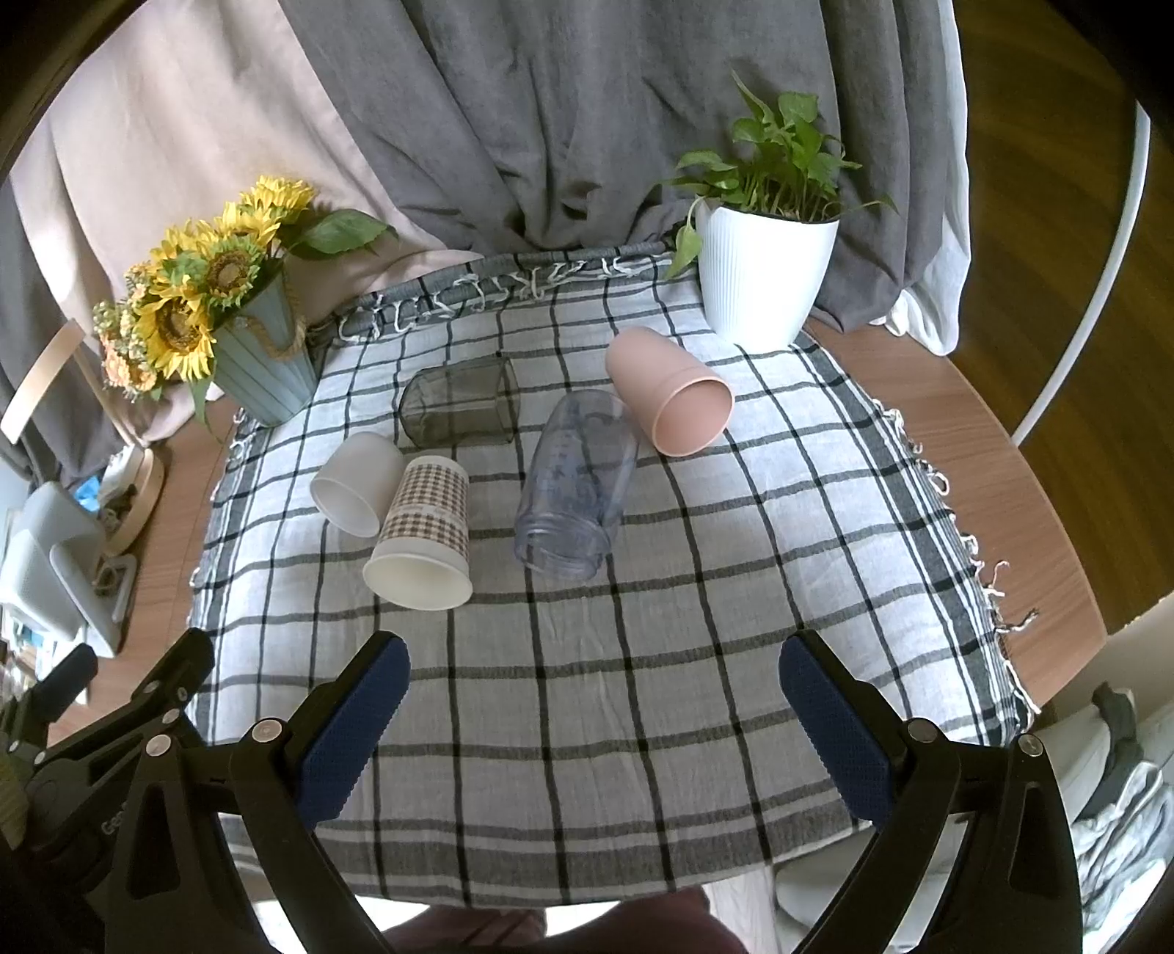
From the camera's view, which side of the white cup at (356,485) should I push, left or right, to slide it toward the potted plant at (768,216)?
Left

Loading items starting from the right side of the image, is the white cup at (356,485) loaded after or before the potted plant?
After

To crop away whatever lies beyond the pink cup at (695,419), on the side opposite the patterned paper cup at (417,568), which edge of the image would you trim, left or right?
Right

Two claims: the patterned paper cup at (417,568) is to the left of the pink cup at (695,419), or the patterned paper cup at (417,568) is to the right of the pink cup at (695,419), from the camera's view. Which direction appears in the true claim: right or left?
Left

